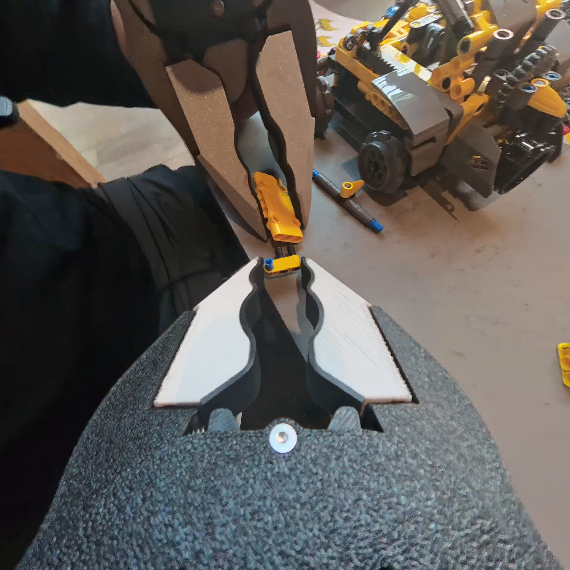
1. For this image, determine the depth of the small yellow connector seen at x=283, y=263. (Unit: m) Roughly is fine. Leave out the unit.
0.15
2. Of the point at x=225, y=254 and the point at x=280, y=20, which sits deeper in the scene?
point at x=225, y=254
3. Please report the distance between the lens and the point at x=95, y=277. (Unit: m) Roughly is fine. Leave out the unit.
0.20
